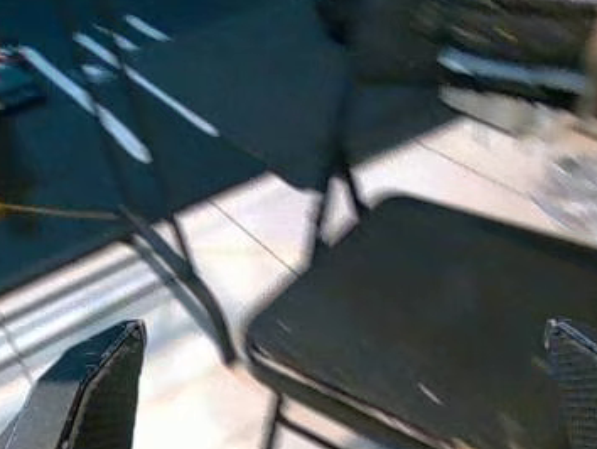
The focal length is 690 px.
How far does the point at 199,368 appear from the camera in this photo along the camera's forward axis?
3.935ft

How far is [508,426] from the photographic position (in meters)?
0.599

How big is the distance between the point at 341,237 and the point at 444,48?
26.1cm

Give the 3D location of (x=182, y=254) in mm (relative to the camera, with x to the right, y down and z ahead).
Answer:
(-216, 56, 1262)

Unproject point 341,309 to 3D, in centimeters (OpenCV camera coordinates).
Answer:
(4.8, 9.7, 76.1)

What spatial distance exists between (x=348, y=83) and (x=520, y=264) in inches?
11.51

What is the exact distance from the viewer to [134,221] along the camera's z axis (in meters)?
1.348

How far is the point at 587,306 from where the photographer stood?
725 mm

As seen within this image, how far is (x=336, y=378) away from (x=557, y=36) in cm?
39.4

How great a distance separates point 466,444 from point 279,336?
236 millimetres

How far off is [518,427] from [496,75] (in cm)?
35.3

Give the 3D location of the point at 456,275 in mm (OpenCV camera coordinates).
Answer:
(182, 60, 784)

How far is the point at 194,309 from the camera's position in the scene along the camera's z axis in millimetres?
1319

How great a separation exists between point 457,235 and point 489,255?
51 mm

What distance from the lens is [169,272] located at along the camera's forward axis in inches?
55.21

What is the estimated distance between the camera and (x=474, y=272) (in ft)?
2.582

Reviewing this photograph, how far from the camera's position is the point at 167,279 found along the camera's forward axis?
138.9 centimetres

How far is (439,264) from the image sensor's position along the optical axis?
80.4 cm
